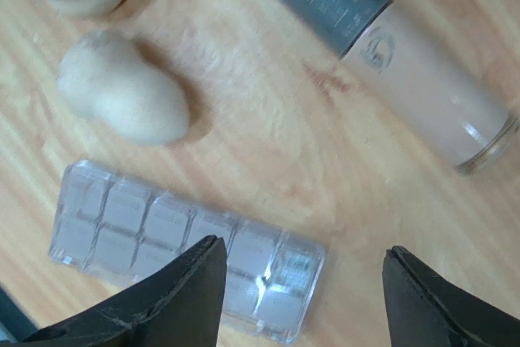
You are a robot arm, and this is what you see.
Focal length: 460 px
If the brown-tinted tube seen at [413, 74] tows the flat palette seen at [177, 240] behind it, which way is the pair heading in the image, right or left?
Right
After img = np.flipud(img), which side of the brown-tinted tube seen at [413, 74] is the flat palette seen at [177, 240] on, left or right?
Left
